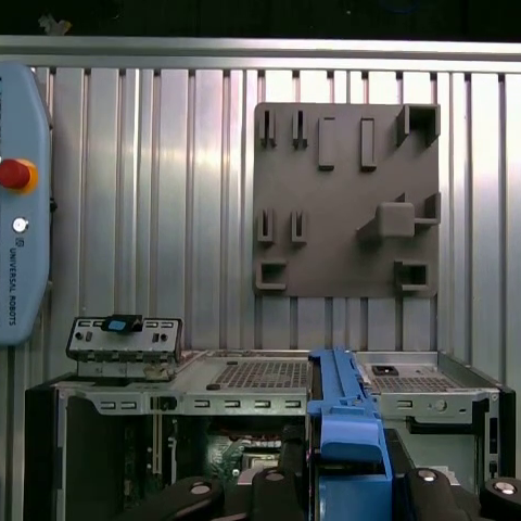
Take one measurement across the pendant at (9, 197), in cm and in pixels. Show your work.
Real size: about 29.2 cm
Opposite edges: (9, 63), (9, 344)
Apparent size = 344 - 63 = 281 px
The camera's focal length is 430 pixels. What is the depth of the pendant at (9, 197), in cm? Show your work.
Distance from the camera = focal length * real size / apparent size = 430 * 29.2 / 281 = 44.7 cm
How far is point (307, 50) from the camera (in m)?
0.49
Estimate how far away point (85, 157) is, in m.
0.48
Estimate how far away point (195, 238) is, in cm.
48.3
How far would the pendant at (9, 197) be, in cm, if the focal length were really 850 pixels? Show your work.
Distance from the camera = focal length * real size / apparent size = 850 * 29.2 / 281 = 88.3 cm
